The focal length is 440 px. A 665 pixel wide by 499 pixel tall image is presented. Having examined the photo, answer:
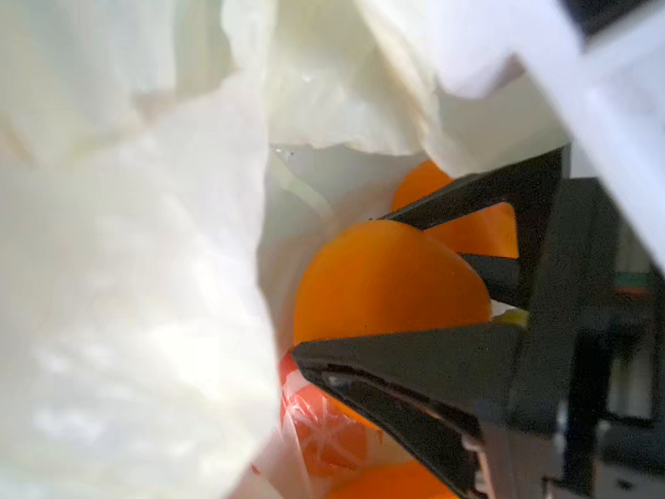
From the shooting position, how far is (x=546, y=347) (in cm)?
7.7

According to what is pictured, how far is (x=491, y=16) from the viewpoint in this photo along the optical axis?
0.188 ft

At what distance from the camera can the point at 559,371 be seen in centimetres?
7.3

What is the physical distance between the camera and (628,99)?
2.29 inches

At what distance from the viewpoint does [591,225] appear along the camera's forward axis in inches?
3.61

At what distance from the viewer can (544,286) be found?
0.09 meters
